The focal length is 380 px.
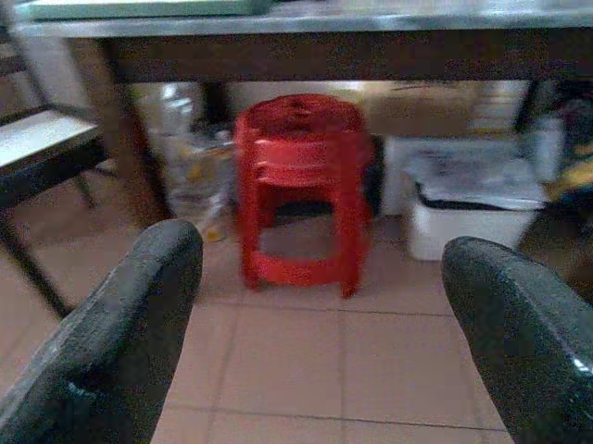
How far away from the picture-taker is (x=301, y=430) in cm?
77.5

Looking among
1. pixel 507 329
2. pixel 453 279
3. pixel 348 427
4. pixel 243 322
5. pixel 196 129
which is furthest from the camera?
pixel 196 129

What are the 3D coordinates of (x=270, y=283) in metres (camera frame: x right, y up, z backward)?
(-0.080, -0.177, -1.050)

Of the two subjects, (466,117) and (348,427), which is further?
(466,117)

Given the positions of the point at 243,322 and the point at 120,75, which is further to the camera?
the point at 243,322

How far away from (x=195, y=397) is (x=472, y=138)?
1000 mm

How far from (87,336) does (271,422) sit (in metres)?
0.837

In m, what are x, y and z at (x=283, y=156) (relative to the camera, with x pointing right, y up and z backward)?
(-0.031, 0.133, -0.791)

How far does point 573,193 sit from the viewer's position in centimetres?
102.5

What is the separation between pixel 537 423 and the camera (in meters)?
0.066

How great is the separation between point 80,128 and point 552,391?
107.1 centimetres

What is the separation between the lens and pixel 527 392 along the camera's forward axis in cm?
6.8

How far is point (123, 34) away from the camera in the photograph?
54.2 cm

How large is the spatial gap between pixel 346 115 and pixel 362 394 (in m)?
0.627

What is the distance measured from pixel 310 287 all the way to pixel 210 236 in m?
0.352

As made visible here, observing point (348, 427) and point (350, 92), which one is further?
point (350, 92)

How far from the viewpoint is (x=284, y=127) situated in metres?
0.824

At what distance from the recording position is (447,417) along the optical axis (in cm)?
78.5

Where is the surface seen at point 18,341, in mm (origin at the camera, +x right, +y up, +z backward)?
(-692, -301, -924)

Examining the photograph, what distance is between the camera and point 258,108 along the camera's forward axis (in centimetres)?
89.3

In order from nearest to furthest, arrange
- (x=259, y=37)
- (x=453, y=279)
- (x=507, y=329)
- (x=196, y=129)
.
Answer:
(x=507, y=329), (x=453, y=279), (x=259, y=37), (x=196, y=129)

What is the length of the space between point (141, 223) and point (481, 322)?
837mm

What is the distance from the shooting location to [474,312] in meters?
0.086
